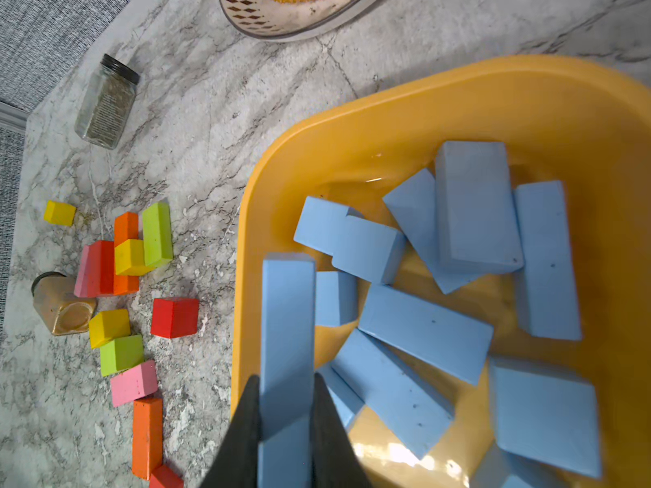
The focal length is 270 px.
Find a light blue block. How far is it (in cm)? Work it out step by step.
Position in the image: (476, 212)
Opposite edges: (472, 142), (483, 273)
Apparent size = √((483 - 472)² + (273 - 142)²) = 131 px
True size ≈ 6.0 cm
Distance = focal length · true size / apparent size = 270 · 6.0 / 131 = 12.4 cm
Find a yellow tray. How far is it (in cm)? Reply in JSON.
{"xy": [587, 129], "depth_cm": 10.0}
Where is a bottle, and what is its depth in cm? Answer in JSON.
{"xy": [64, 310], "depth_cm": 33.4}
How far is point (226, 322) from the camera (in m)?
0.242
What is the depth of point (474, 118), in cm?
12.8
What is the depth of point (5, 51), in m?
0.539
